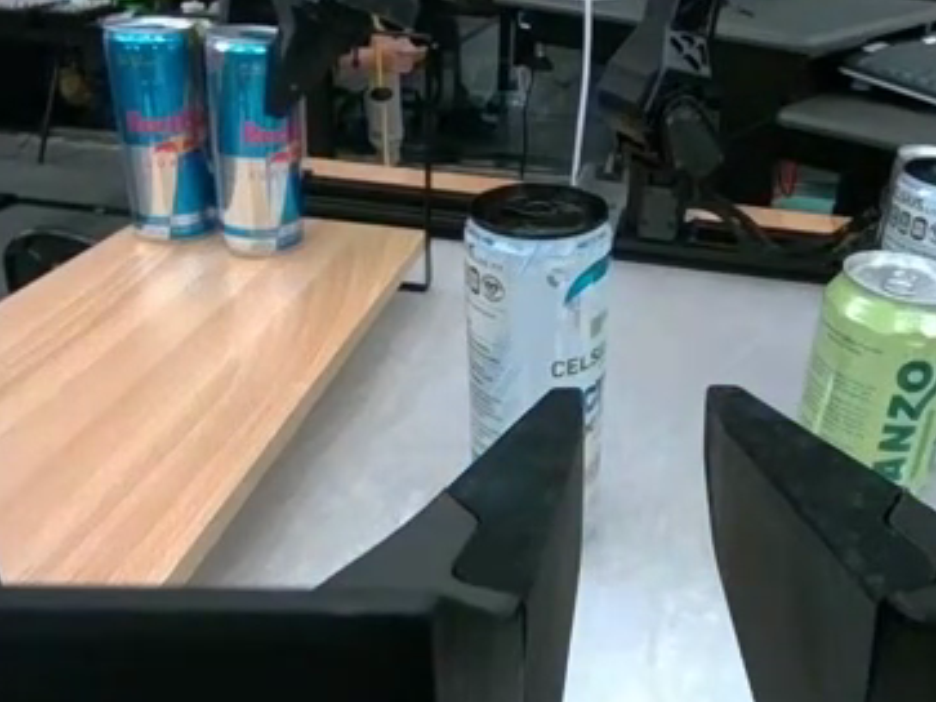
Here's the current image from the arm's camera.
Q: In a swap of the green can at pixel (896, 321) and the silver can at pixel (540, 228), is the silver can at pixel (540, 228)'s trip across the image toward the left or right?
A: right
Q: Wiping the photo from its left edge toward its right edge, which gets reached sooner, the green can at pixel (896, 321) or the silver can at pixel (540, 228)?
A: the silver can
